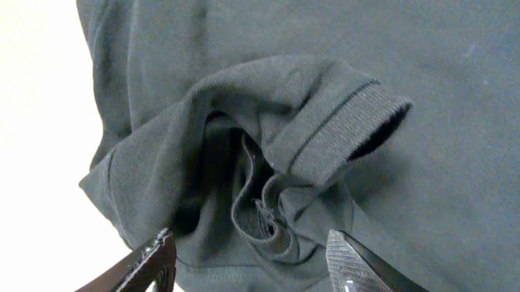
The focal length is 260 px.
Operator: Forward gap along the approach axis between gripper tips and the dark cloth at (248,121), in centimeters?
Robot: Looks like 4.0 cm.
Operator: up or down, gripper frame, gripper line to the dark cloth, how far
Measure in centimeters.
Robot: Around 3.2 cm up, I think.
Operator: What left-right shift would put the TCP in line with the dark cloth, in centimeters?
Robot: Close to 0.4 cm left.
